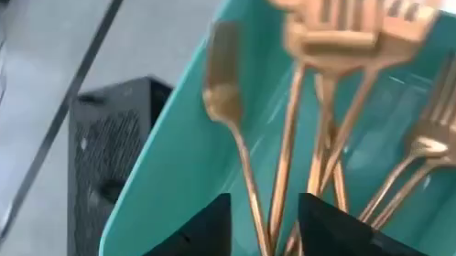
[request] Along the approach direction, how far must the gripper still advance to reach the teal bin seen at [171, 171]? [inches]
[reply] 2 inches
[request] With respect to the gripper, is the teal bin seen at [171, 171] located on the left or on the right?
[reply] left
